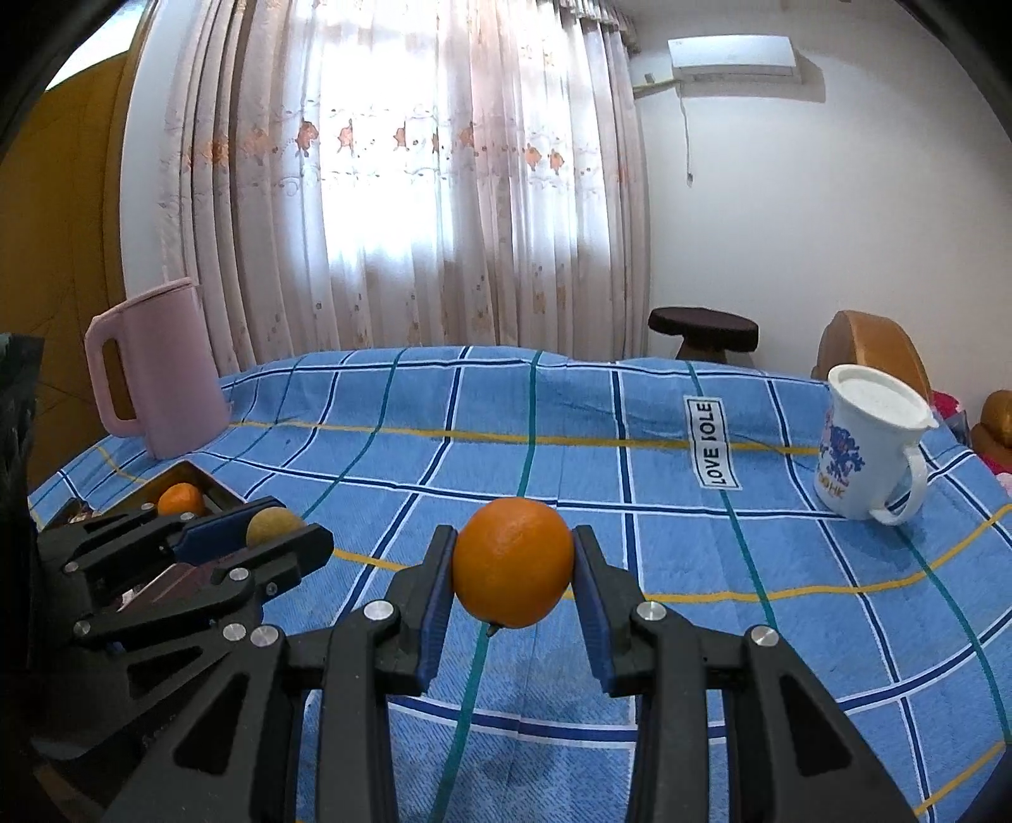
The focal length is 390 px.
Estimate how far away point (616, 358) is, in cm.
218.4
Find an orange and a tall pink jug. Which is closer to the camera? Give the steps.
Orange: pixel (514, 549), depth ≈ 9.9 cm
Tall pink jug: pixel (177, 404), depth ≈ 34.7 cm
Depths: 9.9 < 34.7
Answer: orange
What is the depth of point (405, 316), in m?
1.233
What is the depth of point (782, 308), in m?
1.757
